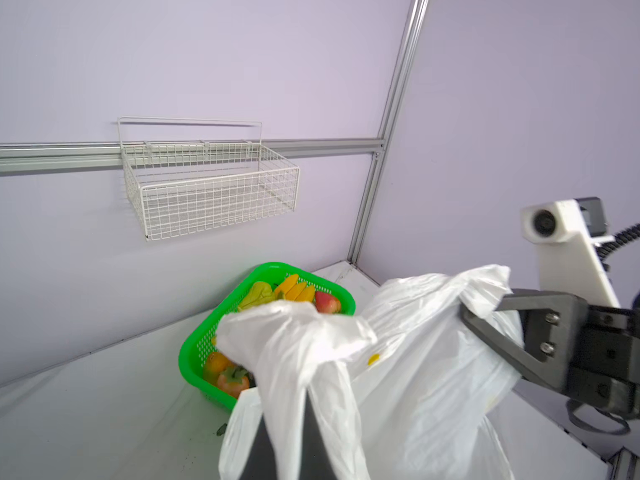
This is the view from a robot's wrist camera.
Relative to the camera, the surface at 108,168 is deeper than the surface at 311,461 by 37.6 cm.
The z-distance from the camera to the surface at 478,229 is 75.1 cm.
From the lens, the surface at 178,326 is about 63.9 cm away.
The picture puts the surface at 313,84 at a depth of 63.0 cm.
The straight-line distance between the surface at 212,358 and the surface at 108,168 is 35.5 cm.
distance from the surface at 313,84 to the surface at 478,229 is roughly 51.9 cm
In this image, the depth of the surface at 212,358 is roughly 49.7 cm.
